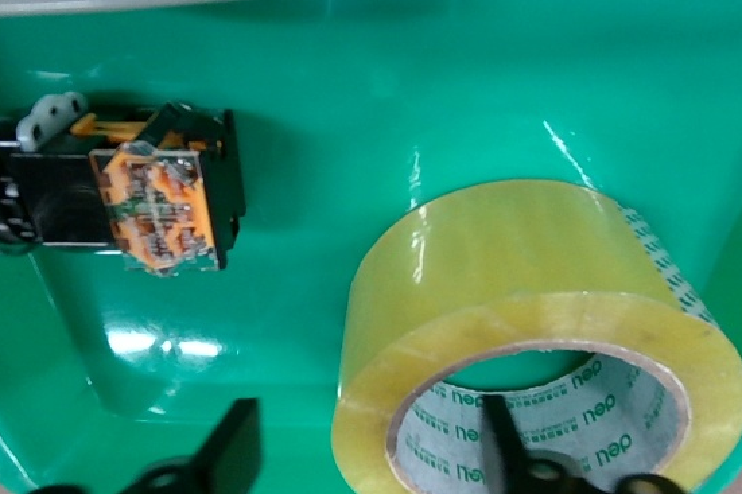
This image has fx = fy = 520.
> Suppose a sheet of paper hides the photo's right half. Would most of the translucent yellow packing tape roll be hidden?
yes
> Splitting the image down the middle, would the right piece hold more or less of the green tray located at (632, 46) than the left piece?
more
